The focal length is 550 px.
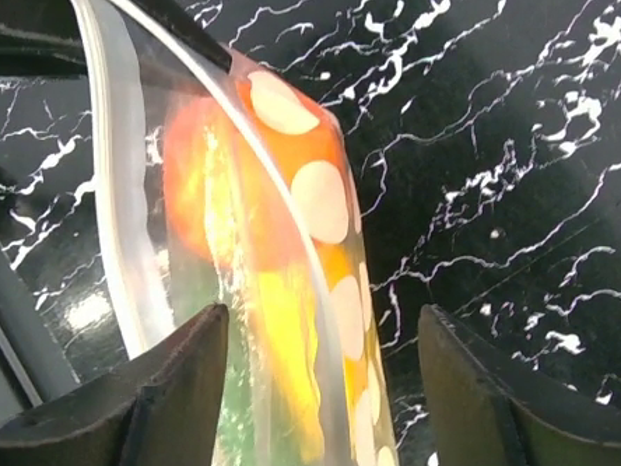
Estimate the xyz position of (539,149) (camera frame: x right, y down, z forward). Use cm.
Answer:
(14.9, -5.5, 35.1)

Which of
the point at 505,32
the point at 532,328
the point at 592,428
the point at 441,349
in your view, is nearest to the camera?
the point at 592,428

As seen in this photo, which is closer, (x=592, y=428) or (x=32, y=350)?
(x=592, y=428)

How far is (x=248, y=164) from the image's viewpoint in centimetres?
16.4

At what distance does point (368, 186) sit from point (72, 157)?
0.211 metres

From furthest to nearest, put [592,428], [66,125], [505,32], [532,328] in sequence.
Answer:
1. [66,125]
2. [505,32]
3. [532,328]
4. [592,428]

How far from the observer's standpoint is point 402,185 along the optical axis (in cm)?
36.1

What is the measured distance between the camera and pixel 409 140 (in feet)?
1.191

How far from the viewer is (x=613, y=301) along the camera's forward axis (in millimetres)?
335

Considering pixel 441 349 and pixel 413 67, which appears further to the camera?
pixel 413 67

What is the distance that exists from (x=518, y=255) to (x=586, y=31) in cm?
15.5

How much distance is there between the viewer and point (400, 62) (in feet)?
1.212

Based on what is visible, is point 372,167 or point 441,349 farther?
point 372,167

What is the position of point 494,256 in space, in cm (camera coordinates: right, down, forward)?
(11.8, 1.5, 34.8)

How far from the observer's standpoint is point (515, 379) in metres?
0.091

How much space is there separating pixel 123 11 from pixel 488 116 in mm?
281

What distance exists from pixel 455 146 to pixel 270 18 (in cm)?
15.6

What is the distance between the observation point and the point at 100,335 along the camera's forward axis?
1.239 ft

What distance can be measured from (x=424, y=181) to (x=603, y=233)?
0.118 metres

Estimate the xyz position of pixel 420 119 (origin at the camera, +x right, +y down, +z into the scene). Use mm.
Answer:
(73, -75, 364)

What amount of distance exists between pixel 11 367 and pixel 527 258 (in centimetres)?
35.8

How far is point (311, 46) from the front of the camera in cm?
37.9

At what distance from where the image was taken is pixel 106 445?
0.226 ft
